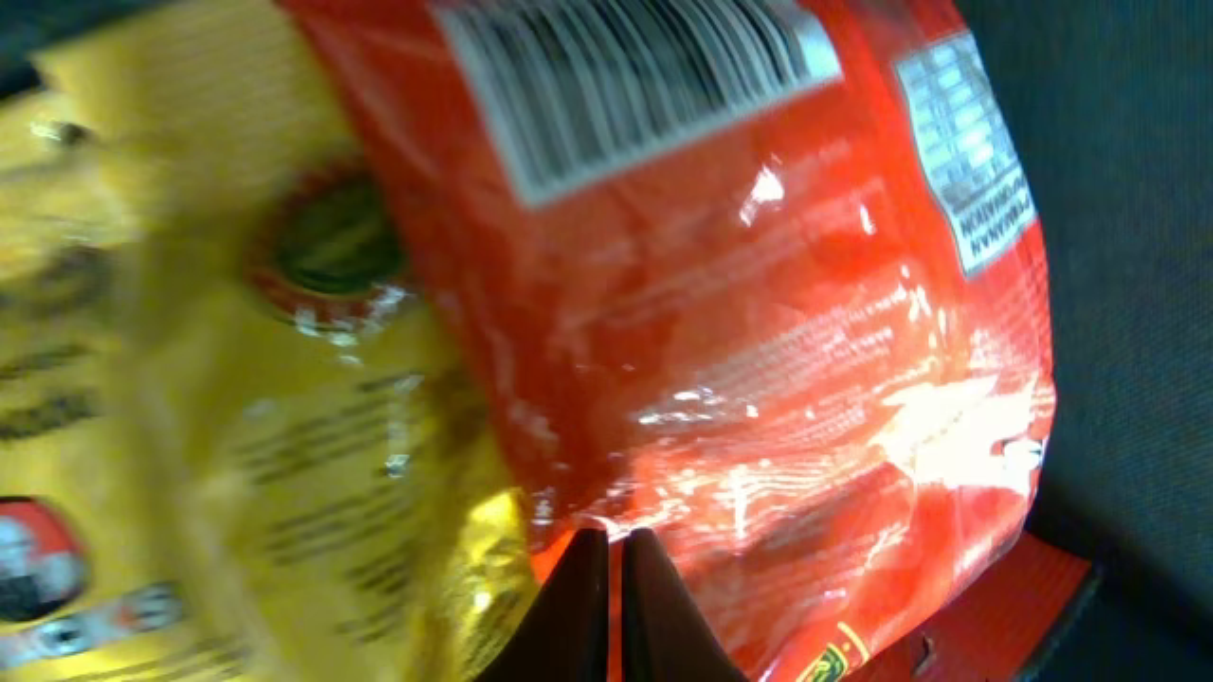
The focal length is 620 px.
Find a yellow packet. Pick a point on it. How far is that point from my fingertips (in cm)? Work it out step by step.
Where the fingertips would meet: at (604, 559), depth ≈ 9.5 cm
Yellow packet: at (313, 408), depth ≈ 8.0 cm
Ahead = object depth - fingertip depth = 8.0 - 9.5 = -1.5 cm
Right of the fingertips ≈ -3.8 cm
Down from the fingertips ≈ -2.5 cm
Distance = √(ahead² + right² + down²) = √((-1.5)² + (-3.8)² + (-2.5)²) = 4.8 cm
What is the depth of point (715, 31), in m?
0.07
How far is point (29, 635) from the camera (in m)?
0.08
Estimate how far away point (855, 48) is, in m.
0.08
